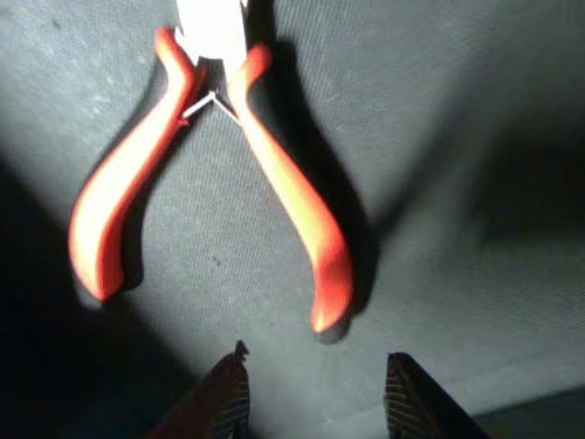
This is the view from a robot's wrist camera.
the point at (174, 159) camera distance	4.6 inches
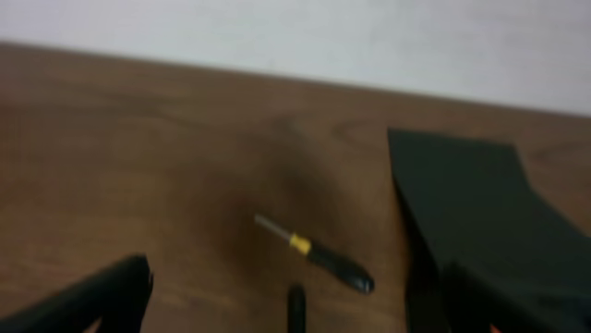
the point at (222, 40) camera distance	17.6 inches
